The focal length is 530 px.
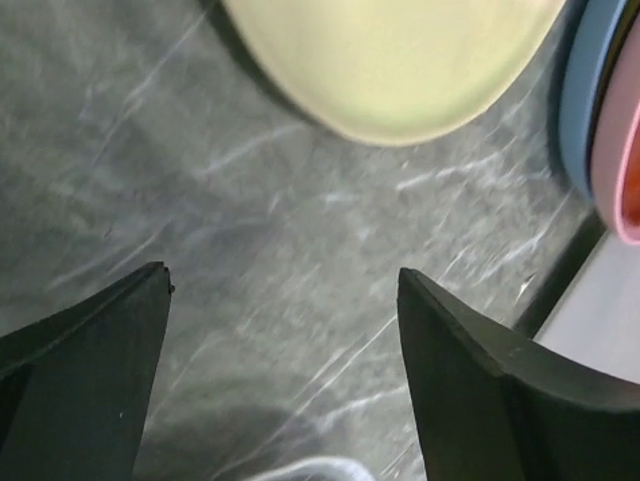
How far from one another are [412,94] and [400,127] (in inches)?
0.57

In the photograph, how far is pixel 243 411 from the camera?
9.23 inches

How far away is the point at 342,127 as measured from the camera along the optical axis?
0.186 meters

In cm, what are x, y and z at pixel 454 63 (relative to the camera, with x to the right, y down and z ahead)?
(5.7, -7.4, 22.0)

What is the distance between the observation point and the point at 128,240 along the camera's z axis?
0.162m

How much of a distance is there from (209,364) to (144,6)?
13.2 cm

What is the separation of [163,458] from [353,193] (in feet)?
0.434

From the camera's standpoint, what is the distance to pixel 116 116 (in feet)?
0.470

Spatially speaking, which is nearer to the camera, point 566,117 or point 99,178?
point 99,178

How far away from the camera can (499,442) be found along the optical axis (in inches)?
2.94

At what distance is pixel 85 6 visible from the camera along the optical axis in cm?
12.6

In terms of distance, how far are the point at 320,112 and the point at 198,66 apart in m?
0.044

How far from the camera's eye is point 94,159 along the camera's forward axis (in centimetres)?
14.4

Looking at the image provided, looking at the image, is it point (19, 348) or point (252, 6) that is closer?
point (19, 348)

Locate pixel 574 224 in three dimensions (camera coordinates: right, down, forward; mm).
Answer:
(195, -13, 409)

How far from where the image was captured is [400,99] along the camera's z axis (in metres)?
0.207

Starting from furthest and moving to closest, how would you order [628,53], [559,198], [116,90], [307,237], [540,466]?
[559,198], [628,53], [307,237], [116,90], [540,466]

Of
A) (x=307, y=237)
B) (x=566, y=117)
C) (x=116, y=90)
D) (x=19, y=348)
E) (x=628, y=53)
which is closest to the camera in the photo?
(x=19, y=348)

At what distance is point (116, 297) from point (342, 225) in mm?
127

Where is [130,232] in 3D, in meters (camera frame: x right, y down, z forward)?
(-0.059, -0.003, 0.161)

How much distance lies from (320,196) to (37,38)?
0.379 ft

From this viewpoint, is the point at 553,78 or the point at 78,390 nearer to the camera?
the point at 78,390

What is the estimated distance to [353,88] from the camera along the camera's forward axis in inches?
7.41
